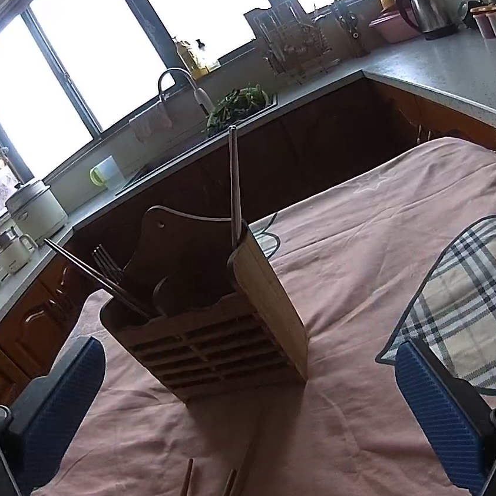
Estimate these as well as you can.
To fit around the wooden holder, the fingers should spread 19.4 centimetres.
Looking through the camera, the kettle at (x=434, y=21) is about 103.7 centimetres away.
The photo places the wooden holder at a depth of 28.2 centimetres.
